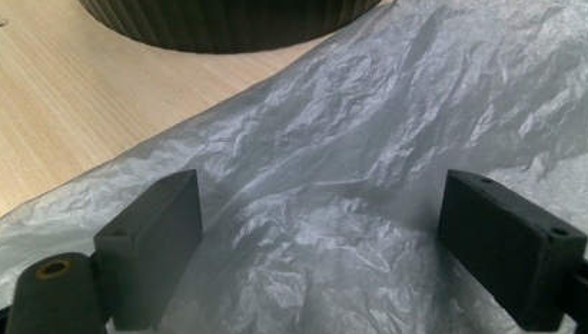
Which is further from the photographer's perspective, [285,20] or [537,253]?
[285,20]

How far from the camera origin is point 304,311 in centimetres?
8.0

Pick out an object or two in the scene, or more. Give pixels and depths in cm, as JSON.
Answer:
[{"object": "bin", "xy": [226, 22], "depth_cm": 13.1}, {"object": "bag", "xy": [391, 132], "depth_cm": 12.3}]

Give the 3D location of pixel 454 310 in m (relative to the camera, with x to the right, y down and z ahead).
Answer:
(0.042, 0.037, 0.080)

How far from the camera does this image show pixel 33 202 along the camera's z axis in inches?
4.28

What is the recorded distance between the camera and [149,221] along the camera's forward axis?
0.064 metres

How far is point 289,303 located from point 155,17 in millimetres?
125

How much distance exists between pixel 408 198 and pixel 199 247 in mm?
63

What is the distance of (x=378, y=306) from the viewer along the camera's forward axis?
0.080 m

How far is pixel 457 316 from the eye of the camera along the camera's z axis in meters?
0.080

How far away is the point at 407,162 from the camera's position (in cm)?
10.0

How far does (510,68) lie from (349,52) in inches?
2.86

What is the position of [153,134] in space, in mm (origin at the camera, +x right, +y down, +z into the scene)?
(-56, -13, 123)

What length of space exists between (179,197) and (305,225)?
0.117ft

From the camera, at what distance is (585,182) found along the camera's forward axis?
11.2cm

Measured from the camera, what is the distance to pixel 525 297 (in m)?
0.063

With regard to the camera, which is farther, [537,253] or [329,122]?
[329,122]

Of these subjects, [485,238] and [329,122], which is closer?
[485,238]
